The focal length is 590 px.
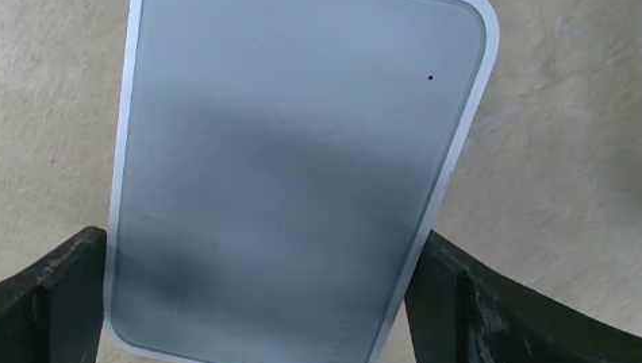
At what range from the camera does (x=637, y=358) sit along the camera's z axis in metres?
0.084

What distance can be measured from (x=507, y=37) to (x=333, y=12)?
0.163ft

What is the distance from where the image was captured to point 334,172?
125mm

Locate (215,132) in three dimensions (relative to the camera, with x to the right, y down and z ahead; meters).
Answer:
(-0.022, -0.010, 0.121)

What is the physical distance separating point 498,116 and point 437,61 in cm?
4.0

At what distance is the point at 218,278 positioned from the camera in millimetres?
136

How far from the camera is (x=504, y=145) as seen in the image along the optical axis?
0.502 ft

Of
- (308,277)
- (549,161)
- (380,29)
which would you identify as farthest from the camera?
(549,161)

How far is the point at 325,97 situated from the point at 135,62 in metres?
0.039

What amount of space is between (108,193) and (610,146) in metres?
0.129

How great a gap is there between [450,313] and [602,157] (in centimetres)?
6.7

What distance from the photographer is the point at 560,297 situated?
7.00 inches

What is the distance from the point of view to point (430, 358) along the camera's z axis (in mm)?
134

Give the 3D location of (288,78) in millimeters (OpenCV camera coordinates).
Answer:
(-7, -20, 117)

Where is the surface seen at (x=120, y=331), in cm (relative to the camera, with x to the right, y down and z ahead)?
(-5.0, 3.7, 14.3)

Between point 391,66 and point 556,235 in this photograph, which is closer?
point 391,66

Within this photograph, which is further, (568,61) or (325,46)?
(568,61)

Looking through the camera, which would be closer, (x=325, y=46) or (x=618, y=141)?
(x=325, y=46)

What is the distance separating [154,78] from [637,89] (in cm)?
11.5

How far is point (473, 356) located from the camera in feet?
0.363

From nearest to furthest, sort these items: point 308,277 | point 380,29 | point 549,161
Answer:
point 380,29 → point 308,277 → point 549,161

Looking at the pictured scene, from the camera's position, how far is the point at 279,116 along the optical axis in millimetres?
120

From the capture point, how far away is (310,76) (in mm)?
116
